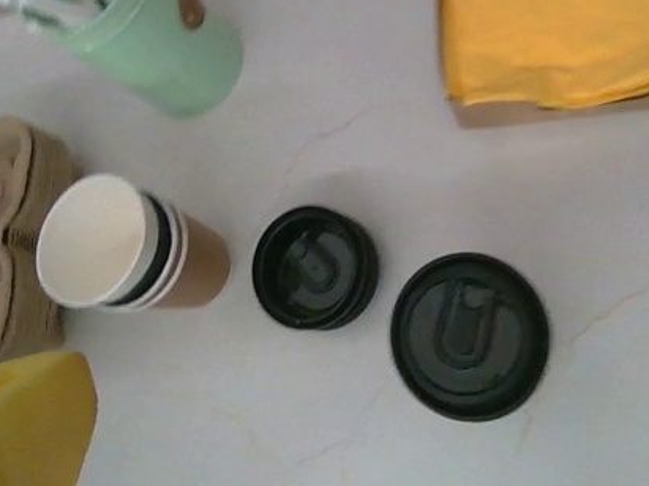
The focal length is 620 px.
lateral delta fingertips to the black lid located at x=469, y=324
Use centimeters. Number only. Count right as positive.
4.4
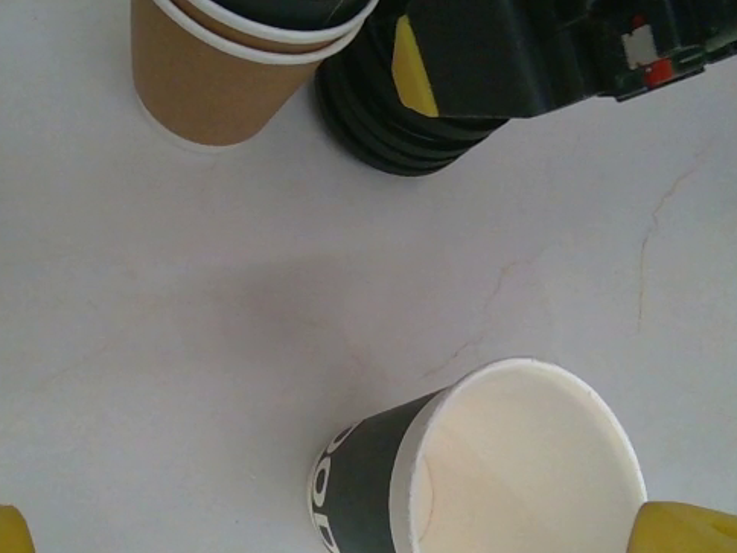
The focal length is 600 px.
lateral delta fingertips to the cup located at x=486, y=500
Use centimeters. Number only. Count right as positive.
6.7
